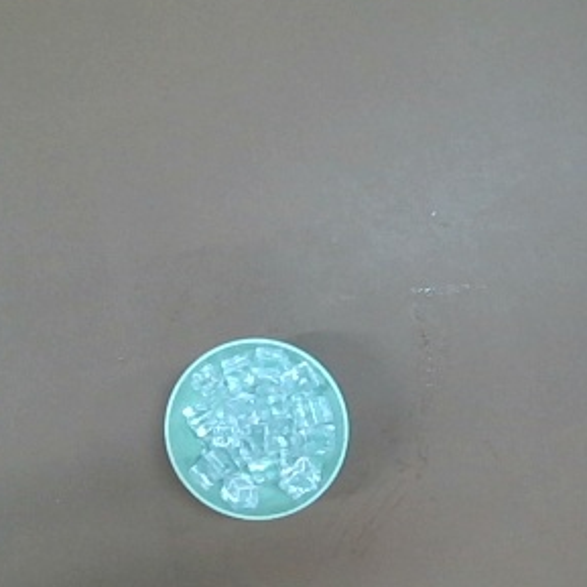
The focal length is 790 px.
(1) I'd like to know the width of the pale green round dish. (Unit: centimetres) Number only.
Solution: 13.4
(2) How much distance separates the camera from the pale green round dish? (Unit: centimetres) Number only.
Solution: 59.4
